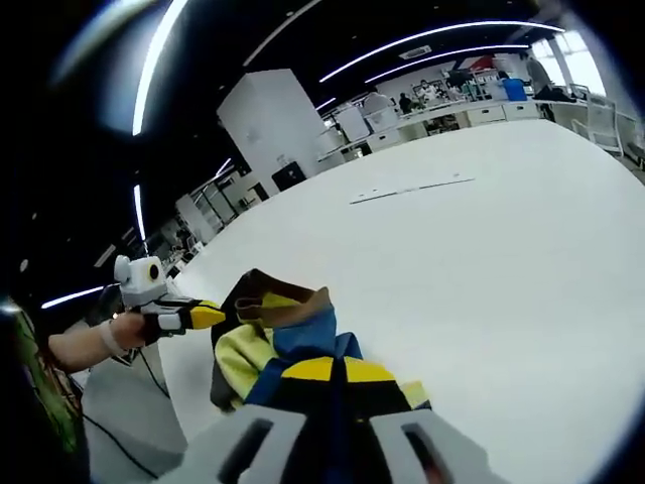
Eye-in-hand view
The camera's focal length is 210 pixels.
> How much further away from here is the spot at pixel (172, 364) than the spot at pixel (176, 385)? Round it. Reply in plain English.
Depth-wise, the spot at pixel (172, 364) exceeds the spot at pixel (176, 385) by 6 cm.
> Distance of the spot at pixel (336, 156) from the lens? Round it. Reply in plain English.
Relative to the camera, the spot at pixel (336, 156) sits at a depth of 283 cm.
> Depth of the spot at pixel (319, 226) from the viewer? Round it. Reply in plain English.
The spot at pixel (319, 226) appears at a camera distance of 49 cm.
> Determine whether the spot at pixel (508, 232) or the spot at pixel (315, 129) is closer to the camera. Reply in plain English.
Between the spot at pixel (508, 232) and the spot at pixel (315, 129), the one that comes first in depth is the spot at pixel (508, 232).
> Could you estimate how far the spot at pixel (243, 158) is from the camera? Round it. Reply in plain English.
The spot at pixel (243, 158) has a depth from the camera of 295 cm.
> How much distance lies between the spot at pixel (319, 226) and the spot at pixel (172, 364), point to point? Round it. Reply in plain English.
The distance from the spot at pixel (319, 226) to the spot at pixel (172, 364) is 47 cm.
